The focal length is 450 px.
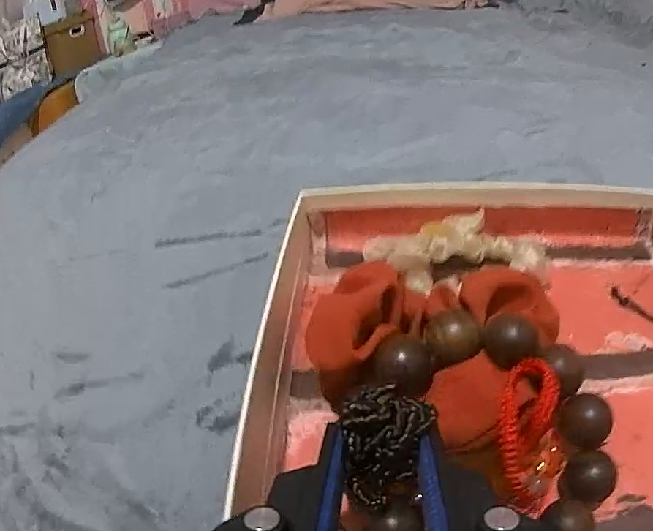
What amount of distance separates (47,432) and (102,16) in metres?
2.095

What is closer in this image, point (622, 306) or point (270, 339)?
point (270, 339)

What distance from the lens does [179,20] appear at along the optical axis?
1.564 meters

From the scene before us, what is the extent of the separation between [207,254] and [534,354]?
20.1cm

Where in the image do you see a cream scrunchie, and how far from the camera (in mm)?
(451,246), 200 mm

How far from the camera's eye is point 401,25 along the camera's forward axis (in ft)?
2.762

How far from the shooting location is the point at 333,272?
236mm

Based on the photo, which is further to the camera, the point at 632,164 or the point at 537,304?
the point at 632,164

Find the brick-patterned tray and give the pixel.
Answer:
[268,349]

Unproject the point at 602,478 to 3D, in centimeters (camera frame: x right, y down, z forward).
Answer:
(8.5, 6.5, 11.0)

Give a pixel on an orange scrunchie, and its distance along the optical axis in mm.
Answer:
[378, 319], 150 mm

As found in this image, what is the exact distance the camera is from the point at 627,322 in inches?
7.11

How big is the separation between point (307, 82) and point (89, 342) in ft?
1.443

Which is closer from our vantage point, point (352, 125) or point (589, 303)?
point (589, 303)

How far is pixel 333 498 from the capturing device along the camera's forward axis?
8.6cm

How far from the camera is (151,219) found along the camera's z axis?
0.321 metres

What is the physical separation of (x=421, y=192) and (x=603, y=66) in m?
0.591

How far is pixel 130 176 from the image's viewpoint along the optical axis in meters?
0.395

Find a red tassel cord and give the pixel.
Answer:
(531,422)

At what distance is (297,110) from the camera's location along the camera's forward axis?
46.3 centimetres

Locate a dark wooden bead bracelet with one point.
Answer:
(586, 422)

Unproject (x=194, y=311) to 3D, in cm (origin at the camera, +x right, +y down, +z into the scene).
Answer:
(-7.0, 2.3, 23.0)
